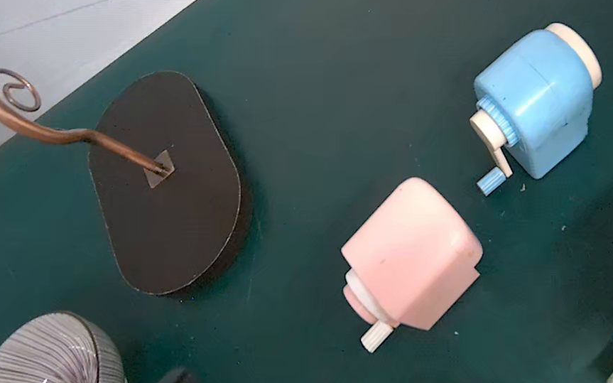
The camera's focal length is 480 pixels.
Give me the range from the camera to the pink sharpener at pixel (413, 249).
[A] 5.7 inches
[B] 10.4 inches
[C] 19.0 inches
B
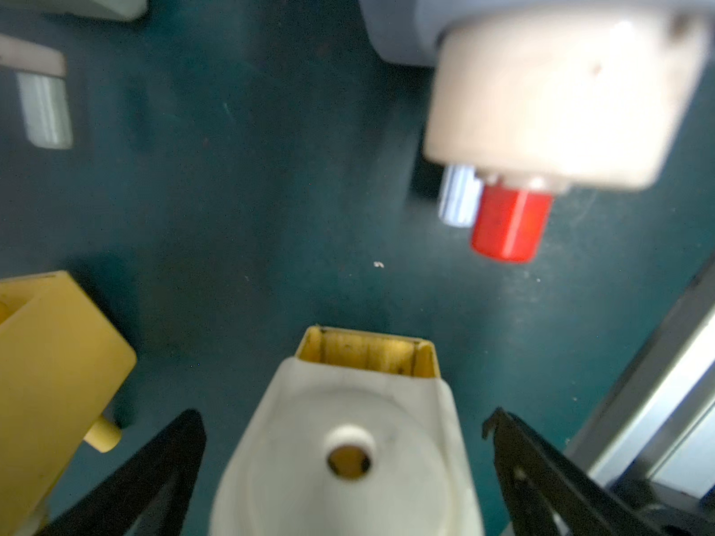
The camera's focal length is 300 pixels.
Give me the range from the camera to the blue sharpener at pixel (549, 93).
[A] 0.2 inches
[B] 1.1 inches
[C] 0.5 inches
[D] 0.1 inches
B
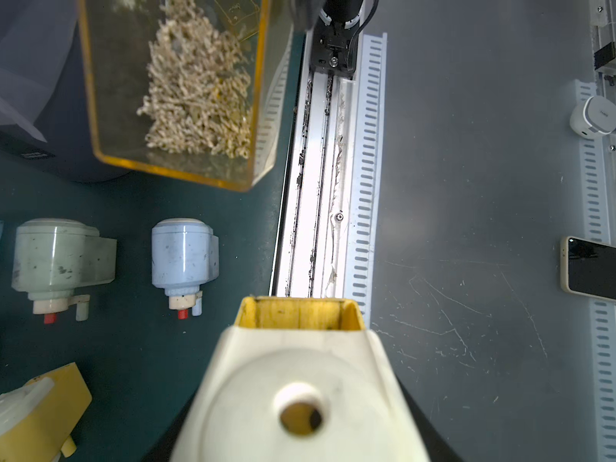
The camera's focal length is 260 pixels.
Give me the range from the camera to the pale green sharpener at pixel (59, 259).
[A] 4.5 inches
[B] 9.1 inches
B
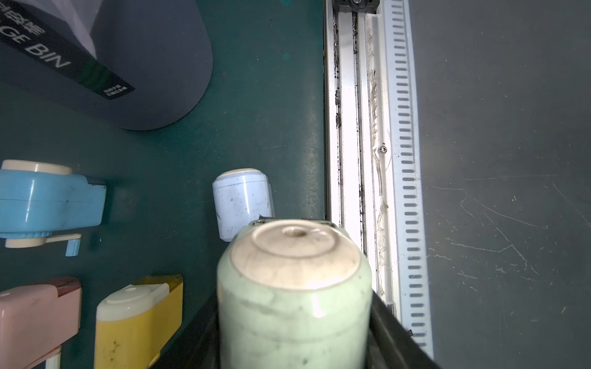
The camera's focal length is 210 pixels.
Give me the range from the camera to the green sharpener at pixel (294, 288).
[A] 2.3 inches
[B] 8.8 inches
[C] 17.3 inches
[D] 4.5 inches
A
